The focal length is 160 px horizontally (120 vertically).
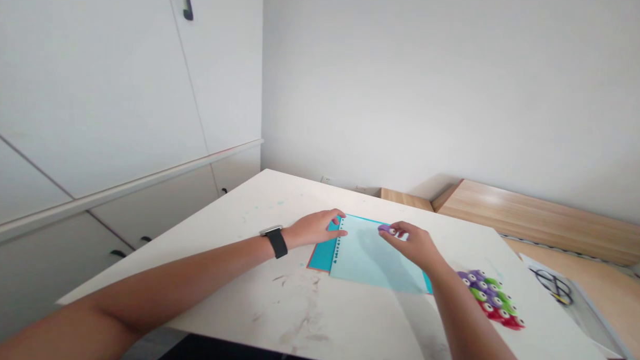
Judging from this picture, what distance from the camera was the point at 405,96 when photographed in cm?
92.4

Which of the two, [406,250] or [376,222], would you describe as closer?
[406,250]

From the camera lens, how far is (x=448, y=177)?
0.953 metres

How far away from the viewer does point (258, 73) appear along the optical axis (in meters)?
0.758

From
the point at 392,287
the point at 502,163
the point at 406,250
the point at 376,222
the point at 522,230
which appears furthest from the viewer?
the point at 522,230

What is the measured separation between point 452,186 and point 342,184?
0.783m

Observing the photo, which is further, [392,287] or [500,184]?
[500,184]

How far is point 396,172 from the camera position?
107.8 centimetres

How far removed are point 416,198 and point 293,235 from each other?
1157 mm

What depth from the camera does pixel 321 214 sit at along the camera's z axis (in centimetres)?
38.8

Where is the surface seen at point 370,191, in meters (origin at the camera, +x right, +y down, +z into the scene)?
(0.401, 0.123, 1.230)

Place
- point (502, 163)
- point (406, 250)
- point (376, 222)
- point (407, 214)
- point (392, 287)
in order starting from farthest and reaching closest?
point (502, 163), point (407, 214), point (376, 222), point (392, 287), point (406, 250)

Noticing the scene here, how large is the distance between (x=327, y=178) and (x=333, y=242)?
855 mm

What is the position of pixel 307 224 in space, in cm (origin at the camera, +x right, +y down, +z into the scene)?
(-2.4, 12.6, 36.3)

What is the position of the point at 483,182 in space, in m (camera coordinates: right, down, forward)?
(1.045, 0.026, 0.878)

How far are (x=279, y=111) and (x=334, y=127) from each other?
365mm

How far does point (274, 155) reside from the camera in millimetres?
1198

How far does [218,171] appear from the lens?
2.894 ft

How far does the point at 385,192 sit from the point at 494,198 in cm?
72.4

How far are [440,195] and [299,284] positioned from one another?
120.3 cm

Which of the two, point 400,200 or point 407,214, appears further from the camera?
point 400,200

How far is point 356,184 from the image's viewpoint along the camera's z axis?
1.240 metres

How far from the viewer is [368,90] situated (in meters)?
0.941
